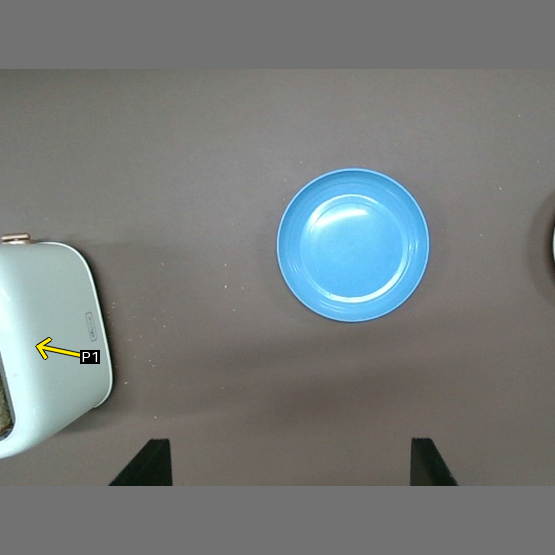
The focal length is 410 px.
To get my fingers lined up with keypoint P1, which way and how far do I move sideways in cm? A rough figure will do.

Left: 28 centimeters

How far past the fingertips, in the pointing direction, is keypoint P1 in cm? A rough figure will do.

26 centimeters

